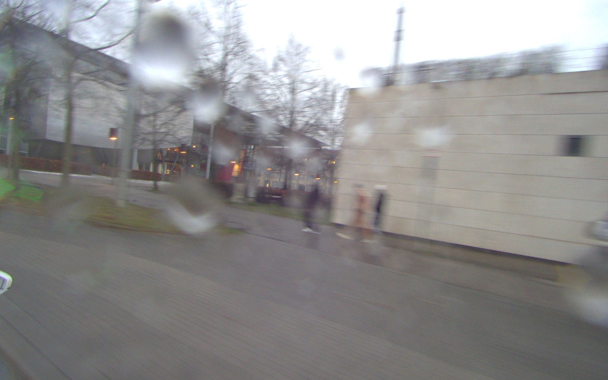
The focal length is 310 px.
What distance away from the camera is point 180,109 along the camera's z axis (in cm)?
1583

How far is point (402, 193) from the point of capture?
11.6 metres

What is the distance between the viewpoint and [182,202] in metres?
15.8

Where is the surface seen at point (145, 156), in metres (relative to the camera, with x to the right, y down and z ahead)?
(-36.43, -9.29, 71.13)

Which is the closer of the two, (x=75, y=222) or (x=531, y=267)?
(x=75, y=222)

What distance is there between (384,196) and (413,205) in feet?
6.09

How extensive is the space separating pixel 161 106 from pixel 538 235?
1794cm

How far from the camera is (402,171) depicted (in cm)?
1165

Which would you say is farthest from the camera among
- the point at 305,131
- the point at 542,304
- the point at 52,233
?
the point at 305,131

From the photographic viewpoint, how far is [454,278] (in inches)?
414

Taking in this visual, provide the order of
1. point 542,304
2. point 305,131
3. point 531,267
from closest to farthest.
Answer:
point 531,267
point 542,304
point 305,131

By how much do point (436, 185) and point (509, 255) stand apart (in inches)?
121

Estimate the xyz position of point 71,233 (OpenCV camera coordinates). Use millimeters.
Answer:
(-4818, 701, 6421)

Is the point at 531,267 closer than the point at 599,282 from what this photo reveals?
No

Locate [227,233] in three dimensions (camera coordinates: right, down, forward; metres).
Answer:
(-2.05, 0.89, 8.22)

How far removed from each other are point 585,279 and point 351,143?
8.17 metres

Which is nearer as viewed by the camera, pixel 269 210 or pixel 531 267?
pixel 531 267

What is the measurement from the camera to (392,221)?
38.6ft

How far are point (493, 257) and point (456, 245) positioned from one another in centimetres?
136

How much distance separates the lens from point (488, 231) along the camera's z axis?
10.2 m

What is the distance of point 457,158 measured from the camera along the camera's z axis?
35.0 feet

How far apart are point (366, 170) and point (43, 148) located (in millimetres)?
65215

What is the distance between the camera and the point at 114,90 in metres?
12.7
